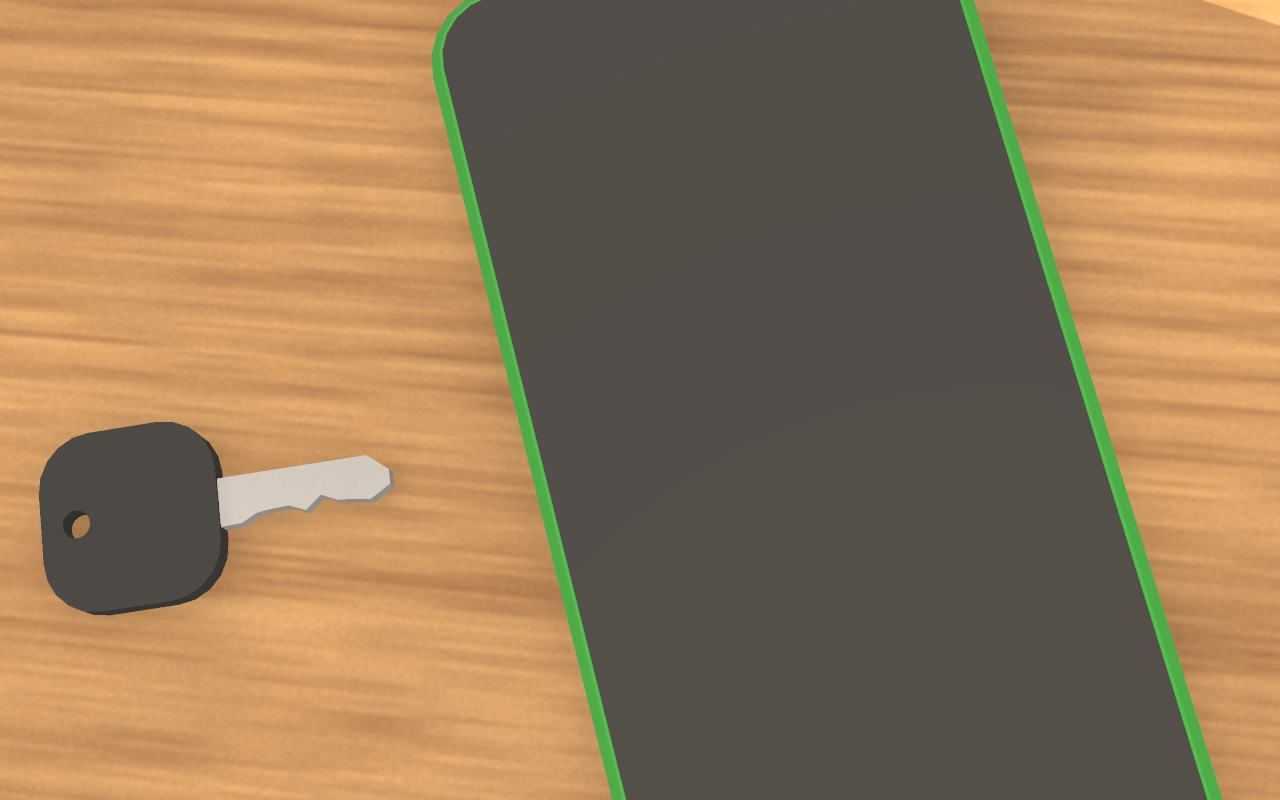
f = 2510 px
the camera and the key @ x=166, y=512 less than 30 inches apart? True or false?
True

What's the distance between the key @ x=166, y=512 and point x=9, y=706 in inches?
1.4 inches

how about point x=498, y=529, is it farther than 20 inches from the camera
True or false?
False

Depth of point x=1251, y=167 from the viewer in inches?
13.6 inches

